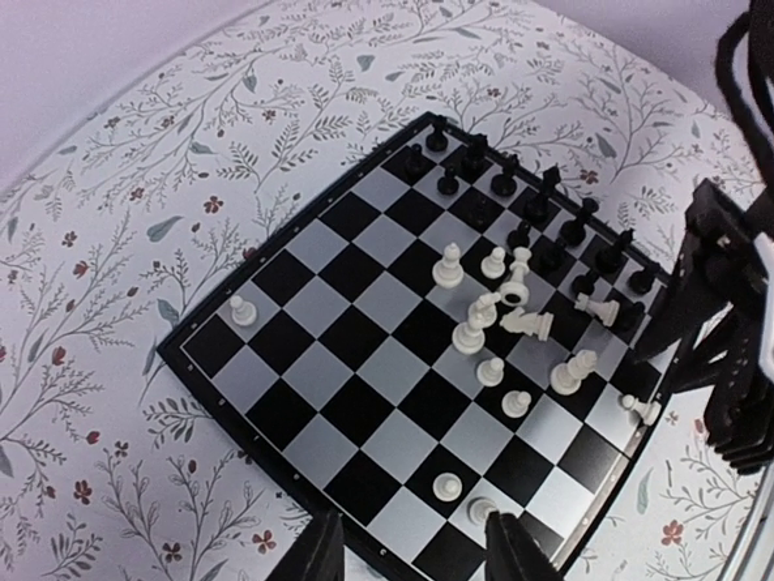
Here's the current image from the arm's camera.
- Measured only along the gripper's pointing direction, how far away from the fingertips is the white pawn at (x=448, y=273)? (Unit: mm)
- 194 mm along the approach axis.
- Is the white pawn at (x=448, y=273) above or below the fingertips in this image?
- In the image, the white pawn at (x=448, y=273) is above the fingertips.
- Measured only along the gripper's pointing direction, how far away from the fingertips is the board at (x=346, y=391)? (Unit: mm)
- 144 mm along the approach axis.
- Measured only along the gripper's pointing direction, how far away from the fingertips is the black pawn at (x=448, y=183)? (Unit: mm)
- 256 mm along the approach axis.
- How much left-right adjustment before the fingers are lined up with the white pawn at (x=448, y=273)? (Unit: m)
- Approximately 0.020 m right.
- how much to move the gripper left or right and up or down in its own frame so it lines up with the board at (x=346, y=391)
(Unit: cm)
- Move 4.0 cm left and 6.5 cm down.
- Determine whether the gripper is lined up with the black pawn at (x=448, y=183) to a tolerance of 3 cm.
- No.
